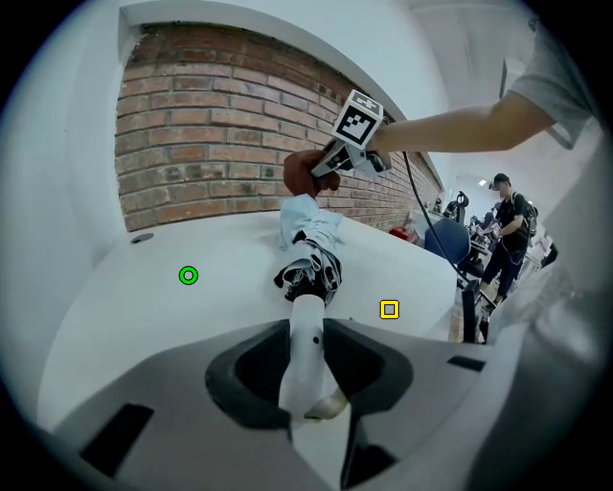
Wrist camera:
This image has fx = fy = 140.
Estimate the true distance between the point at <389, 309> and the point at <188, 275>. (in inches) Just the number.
11.9
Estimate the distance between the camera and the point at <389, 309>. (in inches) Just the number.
7.0
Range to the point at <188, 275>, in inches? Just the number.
7.3
